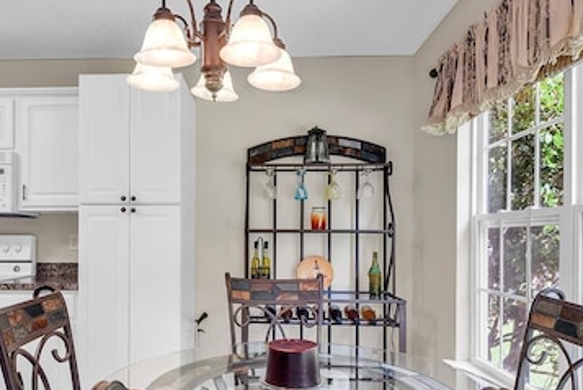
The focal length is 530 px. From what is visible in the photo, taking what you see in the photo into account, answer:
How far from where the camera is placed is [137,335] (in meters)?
3.10

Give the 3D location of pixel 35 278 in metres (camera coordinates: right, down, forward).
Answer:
(-1.83, 0.59, 3.56)

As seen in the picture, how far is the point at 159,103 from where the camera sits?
323 cm

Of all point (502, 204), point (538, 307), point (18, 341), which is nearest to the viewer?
point (18, 341)

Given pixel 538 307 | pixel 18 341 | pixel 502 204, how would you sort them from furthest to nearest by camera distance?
pixel 502 204 → pixel 538 307 → pixel 18 341

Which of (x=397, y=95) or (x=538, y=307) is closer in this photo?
(x=538, y=307)

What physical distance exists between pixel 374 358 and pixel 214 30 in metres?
1.37

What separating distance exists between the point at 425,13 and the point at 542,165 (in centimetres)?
129

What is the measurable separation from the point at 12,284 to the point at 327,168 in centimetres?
220

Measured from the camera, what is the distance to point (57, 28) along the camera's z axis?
326 centimetres

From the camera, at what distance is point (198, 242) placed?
371 cm

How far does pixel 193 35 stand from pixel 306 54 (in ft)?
7.30

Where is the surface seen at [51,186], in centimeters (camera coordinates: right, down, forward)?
(-163, -6, 343)

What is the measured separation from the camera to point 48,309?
1.60 m

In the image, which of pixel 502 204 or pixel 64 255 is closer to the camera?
pixel 502 204

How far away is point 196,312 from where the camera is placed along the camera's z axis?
364 cm

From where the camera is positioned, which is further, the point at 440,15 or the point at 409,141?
the point at 409,141

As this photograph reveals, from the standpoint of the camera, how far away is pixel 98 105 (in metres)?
3.21

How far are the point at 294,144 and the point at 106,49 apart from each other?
4.80 feet

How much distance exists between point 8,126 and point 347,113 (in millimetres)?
2327

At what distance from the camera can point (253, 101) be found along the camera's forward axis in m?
3.80

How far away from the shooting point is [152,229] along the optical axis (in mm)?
3168

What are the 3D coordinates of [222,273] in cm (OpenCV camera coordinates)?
(-50, 56, 370)
